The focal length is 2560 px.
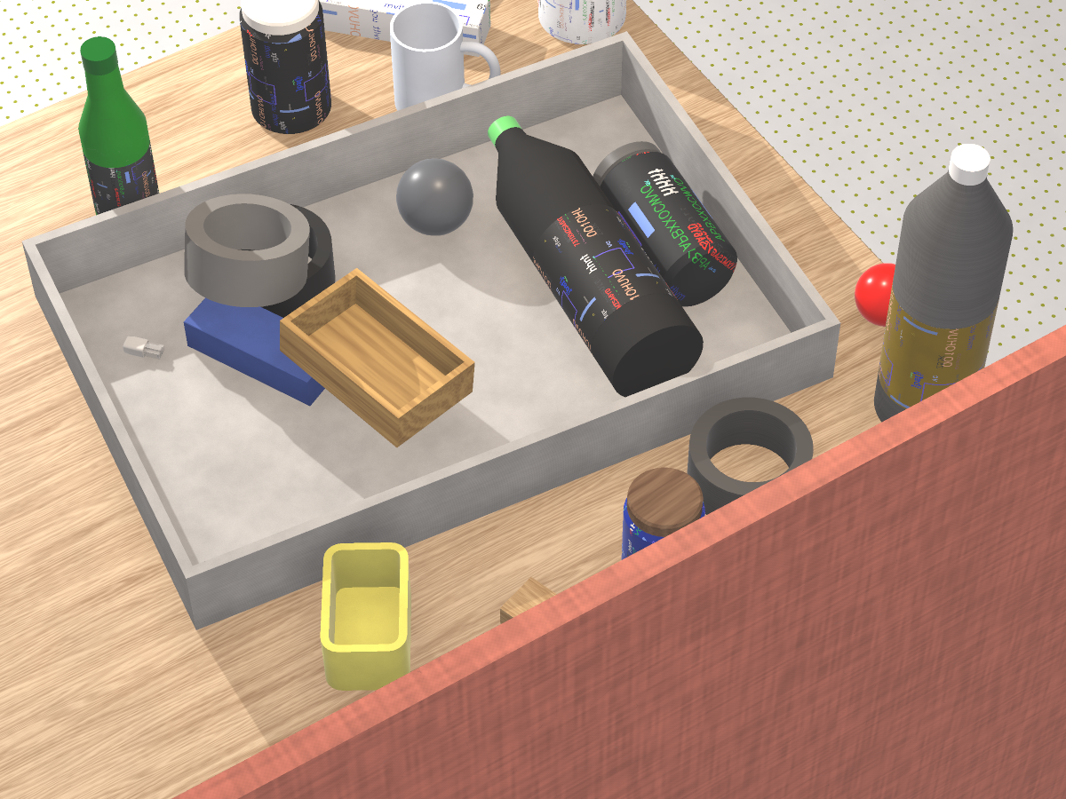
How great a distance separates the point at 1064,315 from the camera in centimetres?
325.4

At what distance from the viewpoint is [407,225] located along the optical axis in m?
2.359

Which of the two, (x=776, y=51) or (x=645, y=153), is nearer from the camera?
(x=645, y=153)

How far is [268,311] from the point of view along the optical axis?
2.251 meters

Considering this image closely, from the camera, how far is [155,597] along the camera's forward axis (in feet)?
6.920

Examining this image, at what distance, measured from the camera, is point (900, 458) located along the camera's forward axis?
1.608 m

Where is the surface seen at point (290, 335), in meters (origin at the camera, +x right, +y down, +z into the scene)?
(-0.208, -0.055, 2.188)

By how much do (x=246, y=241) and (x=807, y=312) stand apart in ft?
1.641

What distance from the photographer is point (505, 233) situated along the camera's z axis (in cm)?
235.3

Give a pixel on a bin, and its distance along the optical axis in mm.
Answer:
[365,615], 2094 mm

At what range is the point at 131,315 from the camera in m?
2.293

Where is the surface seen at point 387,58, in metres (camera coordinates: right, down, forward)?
(-0.142, -0.334, 2.499)

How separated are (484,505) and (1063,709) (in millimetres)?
506

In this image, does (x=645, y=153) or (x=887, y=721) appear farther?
(x=645, y=153)

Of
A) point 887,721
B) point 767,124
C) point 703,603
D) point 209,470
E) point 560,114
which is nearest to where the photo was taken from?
point 703,603

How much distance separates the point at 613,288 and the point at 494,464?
0.650 feet

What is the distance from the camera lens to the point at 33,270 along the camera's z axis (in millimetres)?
2251

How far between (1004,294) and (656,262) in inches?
44.75
